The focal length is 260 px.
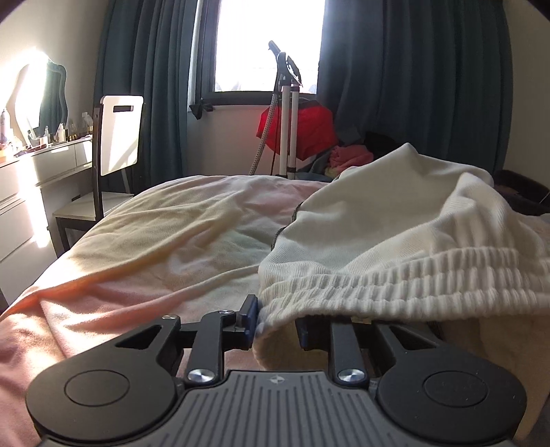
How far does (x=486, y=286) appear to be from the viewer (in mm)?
81

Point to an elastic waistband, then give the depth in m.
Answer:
[401,286], 0.096 m

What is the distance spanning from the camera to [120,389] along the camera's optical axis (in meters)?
0.05

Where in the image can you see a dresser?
(31, 186)

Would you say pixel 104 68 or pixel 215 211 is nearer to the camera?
pixel 215 211

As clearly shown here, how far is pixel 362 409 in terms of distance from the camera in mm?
47

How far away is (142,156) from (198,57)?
771 millimetres

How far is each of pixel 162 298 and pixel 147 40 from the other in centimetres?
183.6

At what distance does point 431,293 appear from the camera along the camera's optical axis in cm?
9.0

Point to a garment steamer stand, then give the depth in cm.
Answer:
(287, 117), 96.0 cm

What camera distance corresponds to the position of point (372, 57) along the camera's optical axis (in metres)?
1.19

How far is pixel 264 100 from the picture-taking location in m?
1.44

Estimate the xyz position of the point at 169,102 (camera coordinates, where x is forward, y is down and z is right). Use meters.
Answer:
(1.329, -0.836, -0.658)

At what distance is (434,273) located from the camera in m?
0.10

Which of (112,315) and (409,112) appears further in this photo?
(409,112)

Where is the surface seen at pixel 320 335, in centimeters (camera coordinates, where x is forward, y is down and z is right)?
(9.6, 3.9, 1.8)

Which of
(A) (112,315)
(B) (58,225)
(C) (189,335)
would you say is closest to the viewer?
(C) (189,335)

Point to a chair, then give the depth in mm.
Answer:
(113, 162), 972 mm

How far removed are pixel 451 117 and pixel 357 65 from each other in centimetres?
71.5

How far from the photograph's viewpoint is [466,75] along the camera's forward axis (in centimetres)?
112.5

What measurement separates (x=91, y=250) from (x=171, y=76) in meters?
1.48
